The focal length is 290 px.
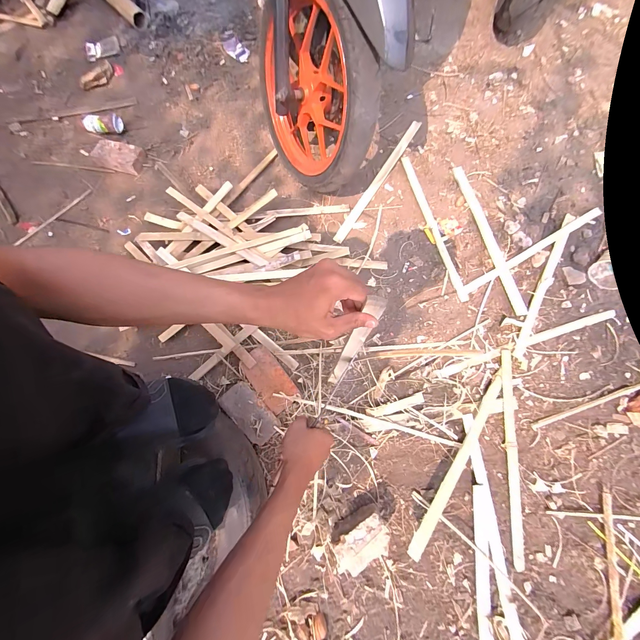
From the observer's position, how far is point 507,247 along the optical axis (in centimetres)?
89.4

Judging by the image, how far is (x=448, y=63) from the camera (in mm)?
1121

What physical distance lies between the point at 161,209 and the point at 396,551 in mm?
1159

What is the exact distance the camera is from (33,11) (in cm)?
116.3

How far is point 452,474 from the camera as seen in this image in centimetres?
67.6

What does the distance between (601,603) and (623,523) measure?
185 millimetres

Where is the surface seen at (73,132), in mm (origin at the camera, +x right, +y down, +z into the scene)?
(-880, -669, 1034)

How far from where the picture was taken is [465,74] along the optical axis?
1.11 meters

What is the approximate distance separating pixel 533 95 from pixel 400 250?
0.86 metres

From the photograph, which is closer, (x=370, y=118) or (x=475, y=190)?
(x=370, y=118)

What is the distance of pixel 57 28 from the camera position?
1.16 meters

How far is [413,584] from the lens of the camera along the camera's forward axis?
66.3cm

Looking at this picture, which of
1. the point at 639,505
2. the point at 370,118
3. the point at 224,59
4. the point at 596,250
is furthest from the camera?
the point at 224,59

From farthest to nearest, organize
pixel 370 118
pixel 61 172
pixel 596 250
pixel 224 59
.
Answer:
pixel 224 59
pixel 61 172
pixel 596 250
pixel 370 118

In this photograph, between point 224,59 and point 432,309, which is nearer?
point 432,309

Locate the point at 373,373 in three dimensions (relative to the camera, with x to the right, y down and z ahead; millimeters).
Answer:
(148, 148, 807)

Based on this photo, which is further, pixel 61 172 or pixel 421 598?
pixel 61 172

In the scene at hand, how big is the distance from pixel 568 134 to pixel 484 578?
140.9 centimetres

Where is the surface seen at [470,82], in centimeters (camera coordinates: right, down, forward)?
(57.0, -90.2, 109.9)

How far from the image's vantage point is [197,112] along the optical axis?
3.423 ft

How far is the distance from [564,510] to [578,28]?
1.82 m

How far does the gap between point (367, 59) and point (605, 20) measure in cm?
146.8

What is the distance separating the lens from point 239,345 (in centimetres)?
77.5
